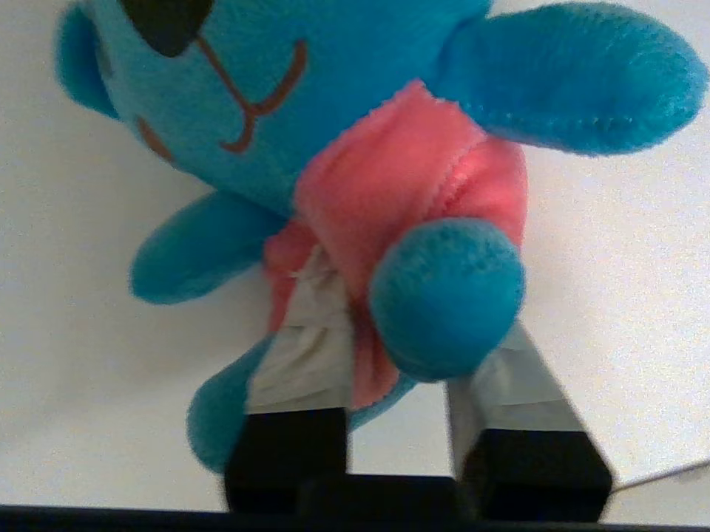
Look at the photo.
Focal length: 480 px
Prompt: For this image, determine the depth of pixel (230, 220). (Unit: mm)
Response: 129

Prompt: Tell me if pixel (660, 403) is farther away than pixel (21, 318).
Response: No.

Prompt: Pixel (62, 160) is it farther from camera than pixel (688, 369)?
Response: Yes.

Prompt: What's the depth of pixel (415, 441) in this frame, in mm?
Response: 163

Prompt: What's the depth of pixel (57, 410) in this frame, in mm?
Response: 177

